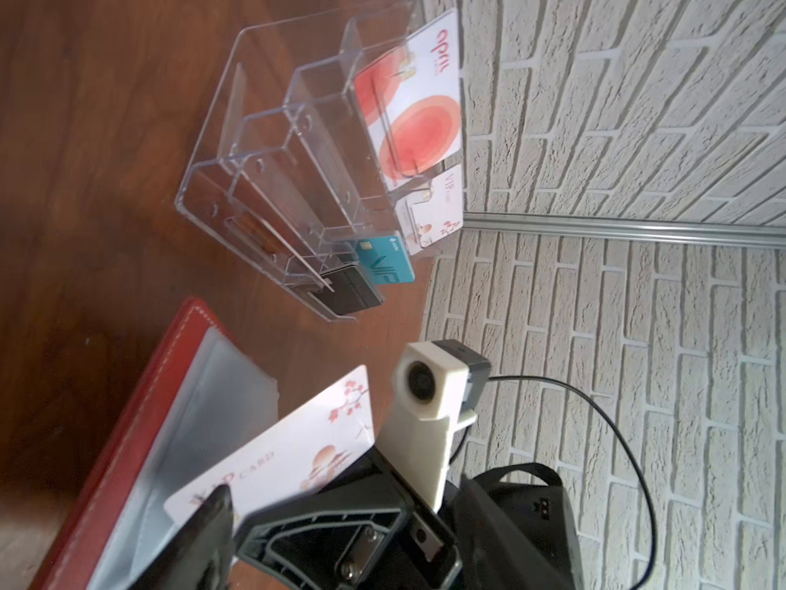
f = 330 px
Query: In top-left-origin pixel coordinates, would checking whether the y of the teal VIP card at 382,254 exceeds the y of the white credit card at 409,84 return true?
Result: yes
Query: Adding atmospheric haze in post, where far objects fade toward gray, which of the teal VIP card at 382,254 or the white credit card at 409,84 would keep more of its original color?
Result: the white credit card
